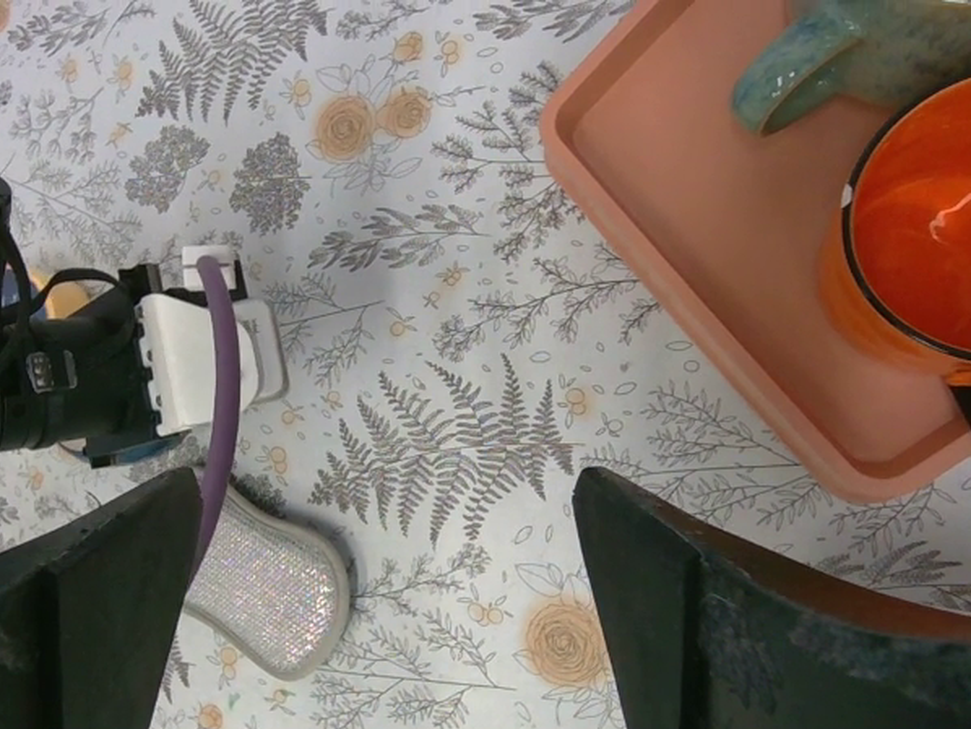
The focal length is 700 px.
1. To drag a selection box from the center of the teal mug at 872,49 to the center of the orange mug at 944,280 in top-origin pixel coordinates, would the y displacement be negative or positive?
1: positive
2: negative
1
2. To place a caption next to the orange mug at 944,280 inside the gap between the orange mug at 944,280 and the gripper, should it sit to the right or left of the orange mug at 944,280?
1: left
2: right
1
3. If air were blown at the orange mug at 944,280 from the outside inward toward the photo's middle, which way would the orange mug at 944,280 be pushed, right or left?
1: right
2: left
2
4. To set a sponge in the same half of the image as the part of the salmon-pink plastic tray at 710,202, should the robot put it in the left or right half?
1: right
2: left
1
